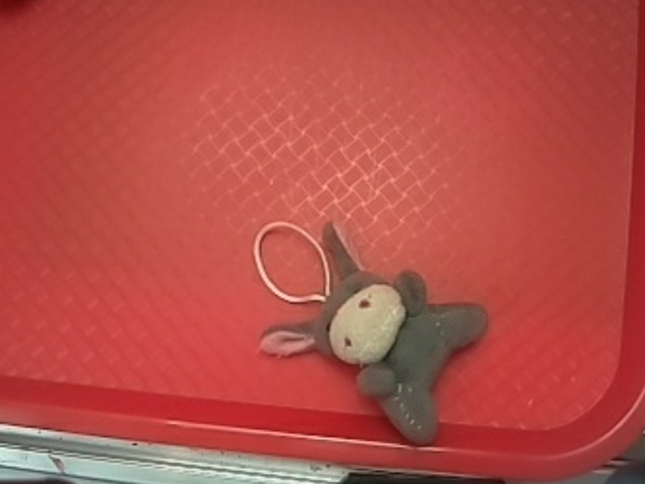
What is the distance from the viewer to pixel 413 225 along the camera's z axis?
0.29 m

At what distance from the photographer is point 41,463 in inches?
11.60

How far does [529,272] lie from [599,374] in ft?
0.19

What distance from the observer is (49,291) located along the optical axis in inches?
11.57

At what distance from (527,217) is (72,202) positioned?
21.1cm

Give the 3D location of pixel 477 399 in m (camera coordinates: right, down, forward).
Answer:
(0.070, 0.071, 0.283)

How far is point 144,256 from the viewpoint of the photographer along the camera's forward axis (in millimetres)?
295

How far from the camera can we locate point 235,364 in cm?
28.8

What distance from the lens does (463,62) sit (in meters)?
0.31

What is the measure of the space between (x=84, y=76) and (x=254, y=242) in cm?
11.5

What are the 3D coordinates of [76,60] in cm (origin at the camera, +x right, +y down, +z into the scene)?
(-11.7, -8.7, 30.8)

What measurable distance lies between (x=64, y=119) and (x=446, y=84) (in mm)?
181

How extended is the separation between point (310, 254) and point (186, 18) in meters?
0.13

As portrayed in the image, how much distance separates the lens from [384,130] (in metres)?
0.30

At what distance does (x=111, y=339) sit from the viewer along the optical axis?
0.953 ft

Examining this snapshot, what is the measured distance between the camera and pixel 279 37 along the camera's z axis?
12.14 inches

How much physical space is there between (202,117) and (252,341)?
0.11 meters

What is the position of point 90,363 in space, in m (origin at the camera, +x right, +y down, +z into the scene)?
(-0.107, 0.055, 0.289)
